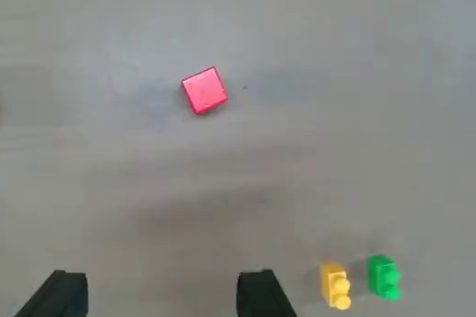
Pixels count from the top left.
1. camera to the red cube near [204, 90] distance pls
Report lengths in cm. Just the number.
46.3
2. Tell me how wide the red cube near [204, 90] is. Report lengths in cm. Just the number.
5.0
